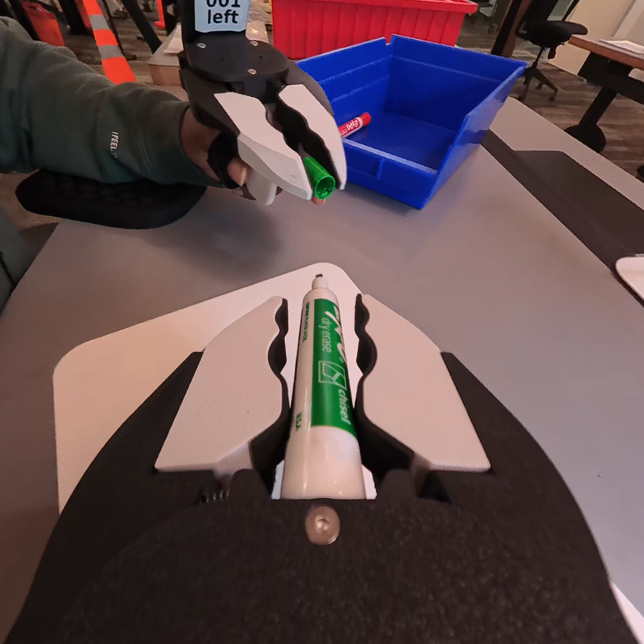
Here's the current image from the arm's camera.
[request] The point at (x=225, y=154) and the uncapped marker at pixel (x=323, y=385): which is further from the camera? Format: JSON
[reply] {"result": "point at (x=225, y=154)"}
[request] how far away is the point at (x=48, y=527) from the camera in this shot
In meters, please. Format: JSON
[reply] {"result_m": 0.15}
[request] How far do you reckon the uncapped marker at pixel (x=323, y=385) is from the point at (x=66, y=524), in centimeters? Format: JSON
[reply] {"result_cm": 6}
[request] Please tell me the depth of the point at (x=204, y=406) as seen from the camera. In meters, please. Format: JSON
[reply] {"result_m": 0.08}
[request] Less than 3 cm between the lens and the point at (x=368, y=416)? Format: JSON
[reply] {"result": false}
